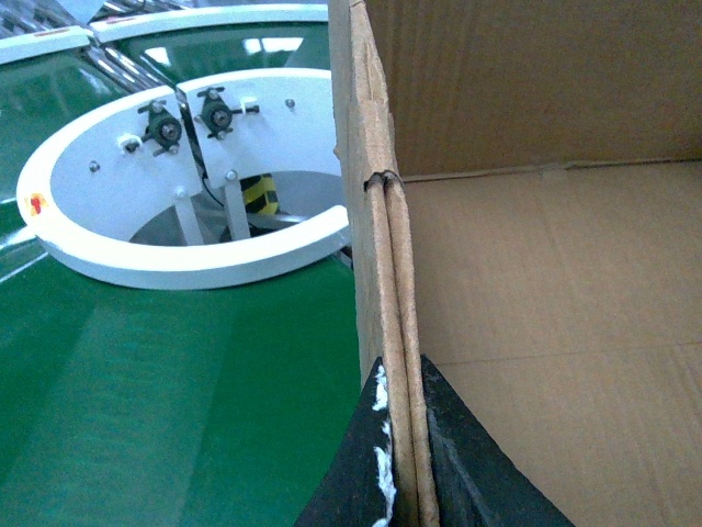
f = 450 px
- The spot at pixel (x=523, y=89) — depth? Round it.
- Depth: 0.27 m.
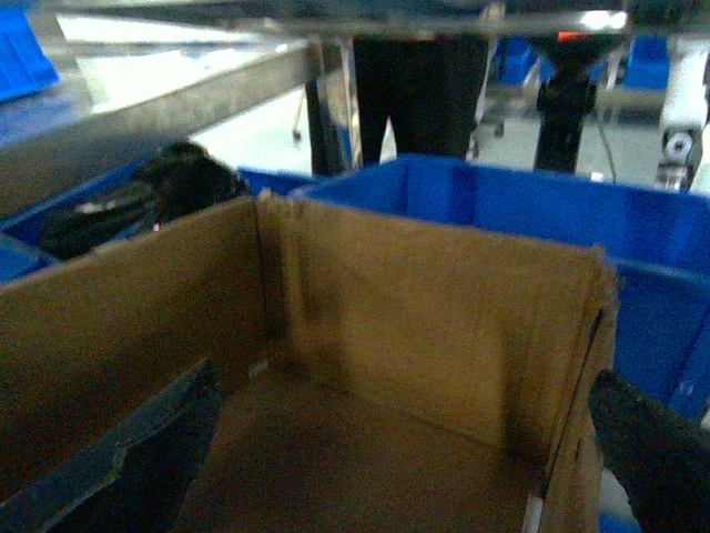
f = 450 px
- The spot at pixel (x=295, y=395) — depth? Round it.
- Depth: 0.42 m.
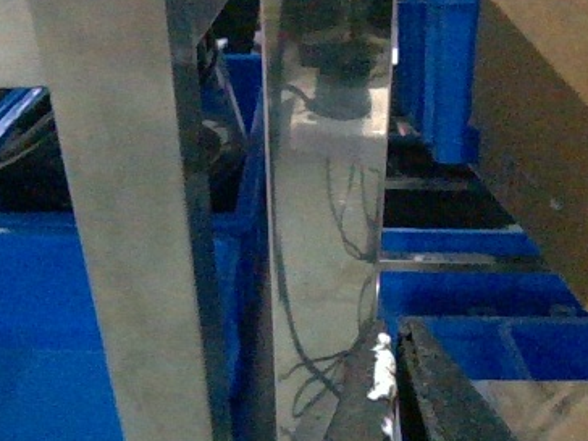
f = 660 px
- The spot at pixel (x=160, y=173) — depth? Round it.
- Depth: 0.21 m.
